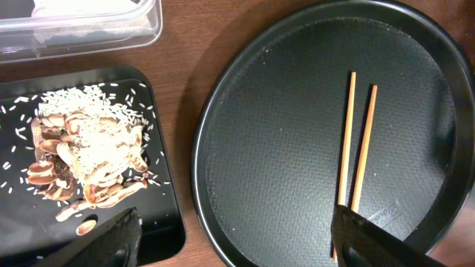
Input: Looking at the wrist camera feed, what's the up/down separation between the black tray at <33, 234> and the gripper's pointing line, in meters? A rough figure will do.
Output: 0.13 meters down.
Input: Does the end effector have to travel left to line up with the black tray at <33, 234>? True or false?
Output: True.
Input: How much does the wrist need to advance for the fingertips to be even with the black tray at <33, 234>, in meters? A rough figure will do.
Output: 0.10 meters.
